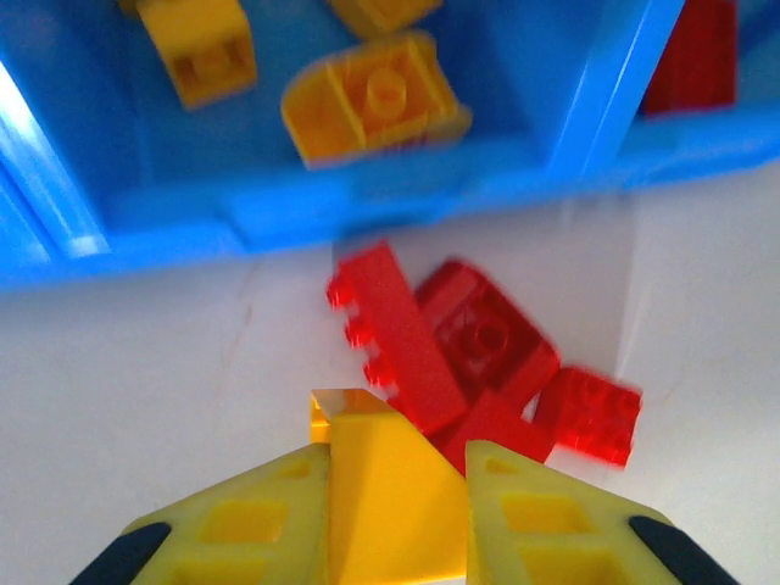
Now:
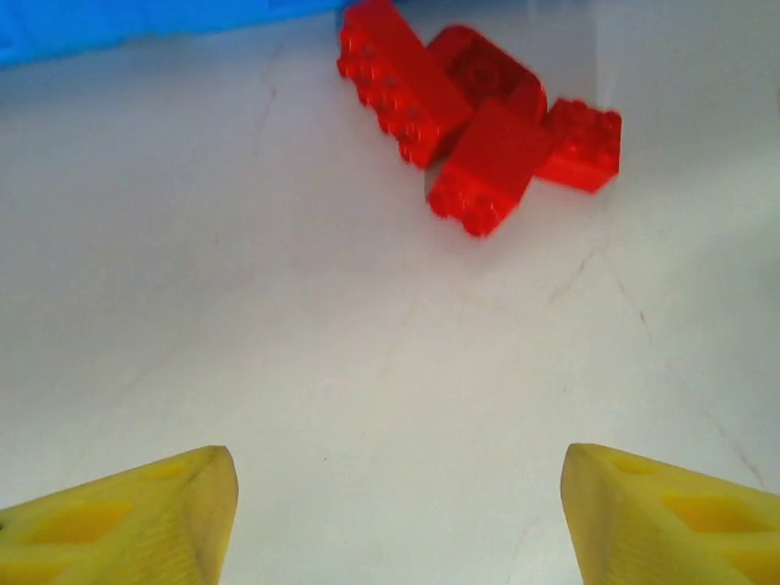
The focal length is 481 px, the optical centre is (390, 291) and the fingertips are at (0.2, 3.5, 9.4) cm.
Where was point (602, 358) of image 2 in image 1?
out of view
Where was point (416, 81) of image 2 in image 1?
[404, 364]
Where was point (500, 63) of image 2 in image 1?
[510, 323]
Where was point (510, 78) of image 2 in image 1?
[520, 343]
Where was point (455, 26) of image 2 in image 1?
[464, 262]
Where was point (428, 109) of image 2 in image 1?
[413, 405]
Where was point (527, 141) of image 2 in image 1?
[522, 444]
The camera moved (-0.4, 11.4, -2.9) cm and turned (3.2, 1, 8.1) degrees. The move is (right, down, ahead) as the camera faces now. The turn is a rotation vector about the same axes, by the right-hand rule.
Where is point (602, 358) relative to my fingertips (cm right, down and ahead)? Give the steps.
Same point in image 1: out of view, so can't triangulate
Depth by eye ≈ 20.2 cm
Right of the camera = (x − centre x) × depth / focal length = (602 − 390) × 20.2 / 481 = 8.9 cm
Down from the camera = (y − centre y) × depth / focal length = (358 − 291) × 20.2 / 481 = 2.8 cm
From the fingertips = (right, down, depth) − fingertips = (8.9, 2.8, 20.2) − (0.2, 3.5, 9.4) = (8.7, -0.7, 10.8) cm
If I closed now, would that point be between the fingertips? no
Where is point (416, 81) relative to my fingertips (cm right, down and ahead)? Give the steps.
Same point in image 1: (404, 364)
Lens distortion: small
Without the rotation = (404, 364) rotated by (-3.2, -1, -8.1) degrees = (408, 389)
Shift in y = 389 − 81 = 308 px
Pixels from centre = 389 − 291 = 98 px
Depth = (focal length × move down − pixels from centre × move ahead) / shift = (481 × 11.4 − 98 × (-2.9)) / 308 = (5483.4 − (-284.2)) / 308 = 5767.6 / 308 = 18.7 cm
Right of the camera = (x − centre x) × depth / focal length = (416 − 390) × 18.7 / 481 = 1.0 cm
Down from the camera = (y − centre y) × depth / focal length = (81 − 291) × 18.7 / 481 = -8.2 cm
From the fingertips = (right, down, depth) − fingertips = (1.0, -8.2, 18.7) − (0.2, 3.5, 9.4) = (0.8, -11.7, 9.3) cm
If I closed now, would that point be between the fingertips? no
